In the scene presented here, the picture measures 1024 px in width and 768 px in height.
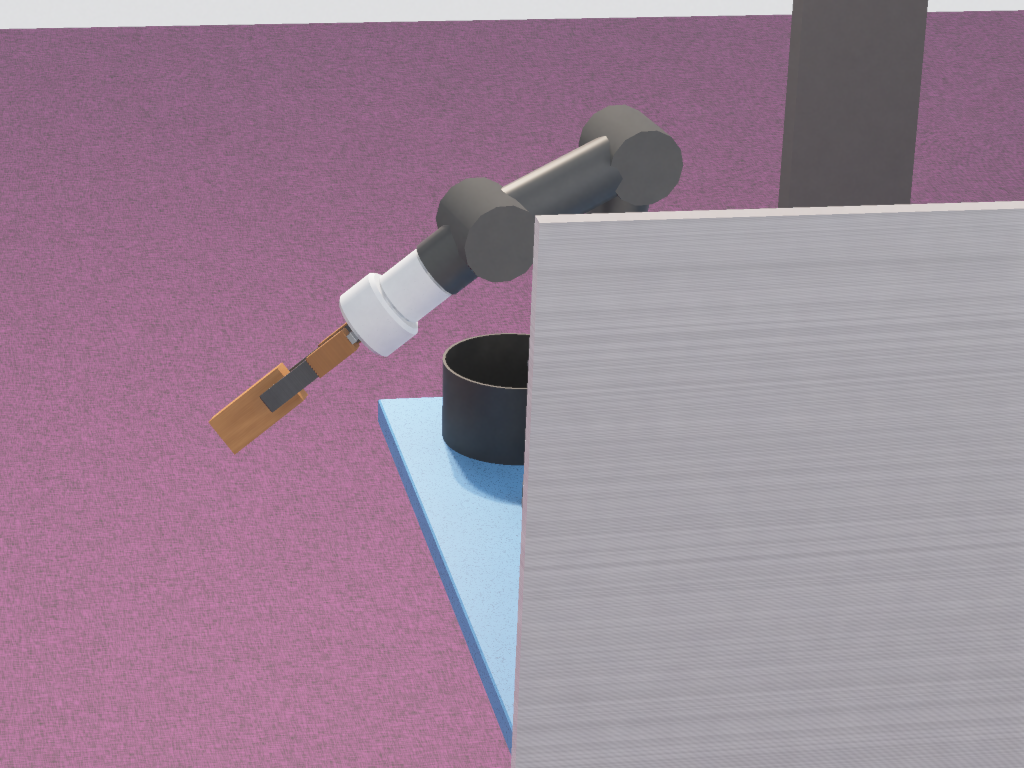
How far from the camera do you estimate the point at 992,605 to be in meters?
3.224

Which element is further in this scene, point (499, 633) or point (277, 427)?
point (277, 427)

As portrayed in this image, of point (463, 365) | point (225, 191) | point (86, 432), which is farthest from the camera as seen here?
point (225, 191)

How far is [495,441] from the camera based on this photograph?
12.543ft

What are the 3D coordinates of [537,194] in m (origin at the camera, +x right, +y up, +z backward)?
(0.026, 0.195, -3.476)

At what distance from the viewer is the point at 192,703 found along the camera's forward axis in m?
5.051

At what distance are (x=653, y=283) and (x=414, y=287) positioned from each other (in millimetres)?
496

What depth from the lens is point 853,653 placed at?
321.5cm

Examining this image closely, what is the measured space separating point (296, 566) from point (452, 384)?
5.620 feet

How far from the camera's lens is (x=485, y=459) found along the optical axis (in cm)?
383.6

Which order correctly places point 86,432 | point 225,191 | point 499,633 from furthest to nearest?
1. point 225,191
2. point 86,432
3. point 499,633

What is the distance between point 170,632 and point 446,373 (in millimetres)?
1541

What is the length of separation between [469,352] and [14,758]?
50.83 inches

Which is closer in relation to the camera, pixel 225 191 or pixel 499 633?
pixel 499 633

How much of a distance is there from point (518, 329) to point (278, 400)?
3010mm

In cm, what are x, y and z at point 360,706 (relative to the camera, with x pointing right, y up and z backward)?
(-22.7, -48.3, -506.3)

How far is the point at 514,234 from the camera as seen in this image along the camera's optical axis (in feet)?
11.270

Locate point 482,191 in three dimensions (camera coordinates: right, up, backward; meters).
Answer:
(-0.030, 0.197, -3.458)

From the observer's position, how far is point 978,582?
3.211 metres

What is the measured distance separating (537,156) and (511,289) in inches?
32.70

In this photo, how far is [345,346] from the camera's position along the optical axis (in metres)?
3.475

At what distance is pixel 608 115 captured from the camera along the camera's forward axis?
3584 mm
